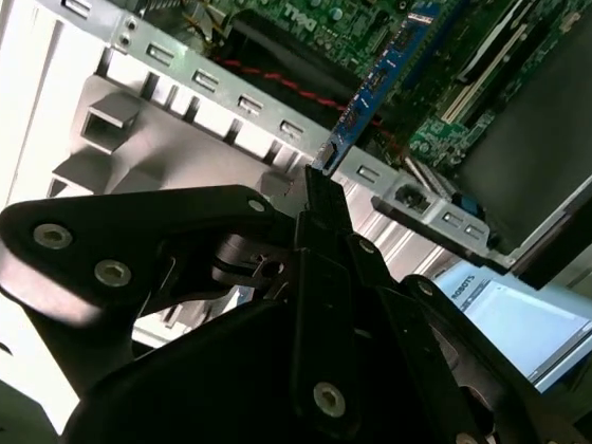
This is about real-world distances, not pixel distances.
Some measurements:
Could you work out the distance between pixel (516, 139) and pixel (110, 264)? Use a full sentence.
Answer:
Between pixel (516, 139) and pixel (110, 264), the distance is 32.4cm.
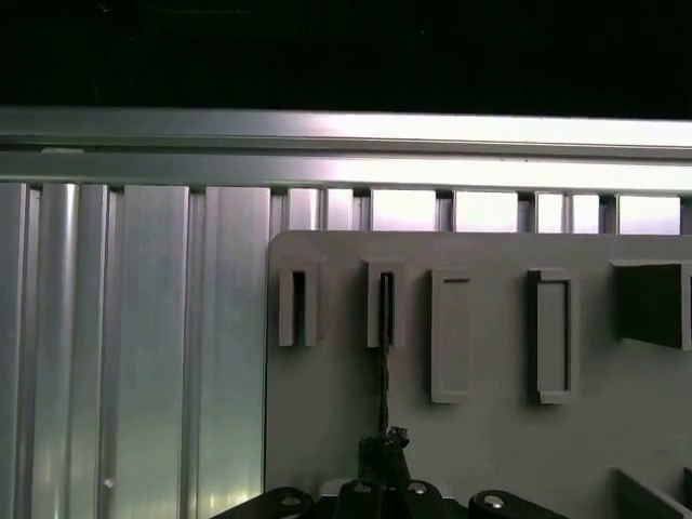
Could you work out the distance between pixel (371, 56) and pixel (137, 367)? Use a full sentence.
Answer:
Between pixel (371, 56) and pixel (137, 367), the distance is 71.3cm.
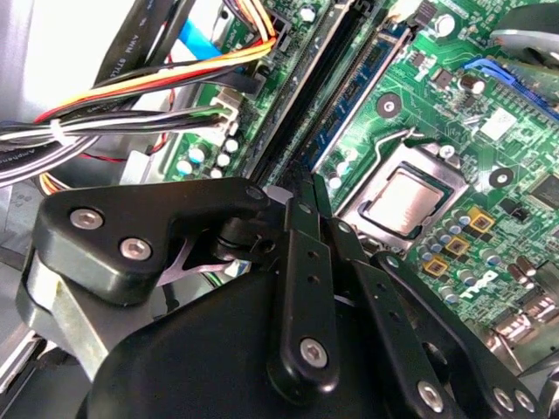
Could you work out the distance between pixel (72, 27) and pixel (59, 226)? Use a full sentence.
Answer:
Between pixel (72, 27) and pixel (59, 226), the distance is 14.4cm.
